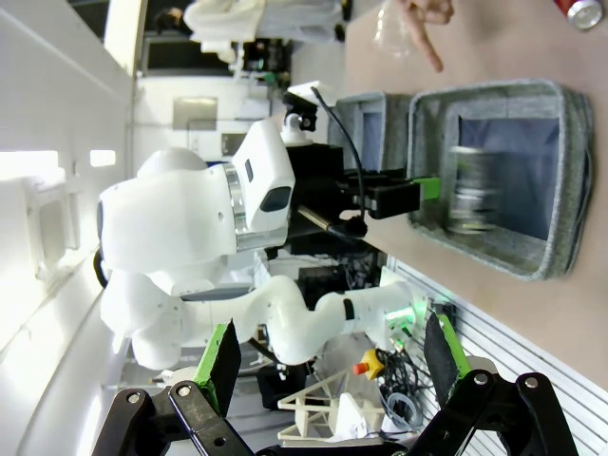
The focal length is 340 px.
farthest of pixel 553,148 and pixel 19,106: pixel 19,106
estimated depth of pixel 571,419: 399 mm
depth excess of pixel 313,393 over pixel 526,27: 2099 mm
